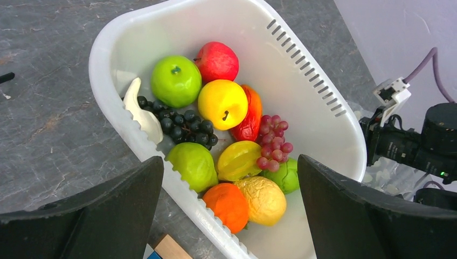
In this image, the depth of the red apple at (216, 59) is roughly thirty-seven centimetres.
The food at (222, 99) is approximately eight centimetres in width.
The z-distance from the camera to the food at (222, 99) is thirty-four centimetres.
Width-wise, the green apple at (177, 76) comes in at seven centimetres.
From the image, the width of the yellow fruit at (262, 192) is estimated at six centimetres.
